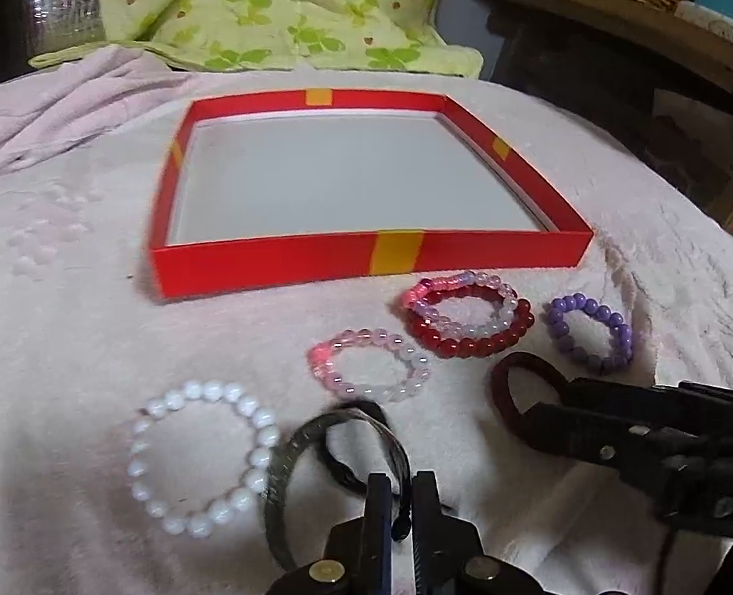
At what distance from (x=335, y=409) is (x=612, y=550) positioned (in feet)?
0.453

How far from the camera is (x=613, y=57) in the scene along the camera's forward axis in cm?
85.2

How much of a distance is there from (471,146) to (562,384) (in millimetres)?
273

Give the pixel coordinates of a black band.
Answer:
(322, 453)

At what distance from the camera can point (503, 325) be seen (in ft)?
0.729

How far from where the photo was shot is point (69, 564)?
114 millimetres

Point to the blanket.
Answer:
(3,311)

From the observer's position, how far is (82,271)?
0.756 ft

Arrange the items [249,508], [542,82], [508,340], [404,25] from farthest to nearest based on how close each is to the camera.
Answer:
1. [542,82]
2. [404,25]
3. [508,340]
4. [249,508]

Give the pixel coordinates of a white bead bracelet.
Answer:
[201,457]

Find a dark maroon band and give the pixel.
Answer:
(511, 382)

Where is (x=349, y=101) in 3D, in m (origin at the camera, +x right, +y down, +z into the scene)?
(-0.020, -0.205, 0.423)

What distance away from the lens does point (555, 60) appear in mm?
1051

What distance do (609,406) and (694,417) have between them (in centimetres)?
4.3

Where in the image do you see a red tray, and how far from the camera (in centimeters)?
(266, 259), 21.0 centimeters

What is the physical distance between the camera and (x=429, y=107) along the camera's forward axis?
44.7 cm

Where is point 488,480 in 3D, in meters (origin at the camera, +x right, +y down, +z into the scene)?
(0.050, 0.074, 0.162)

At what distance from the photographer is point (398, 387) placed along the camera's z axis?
0.191 meters

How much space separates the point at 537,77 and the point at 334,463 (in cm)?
127.7

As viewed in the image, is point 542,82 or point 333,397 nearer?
point 333,397

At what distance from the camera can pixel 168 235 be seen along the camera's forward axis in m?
0.241

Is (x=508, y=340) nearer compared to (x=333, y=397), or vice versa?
(x=333, y=397)
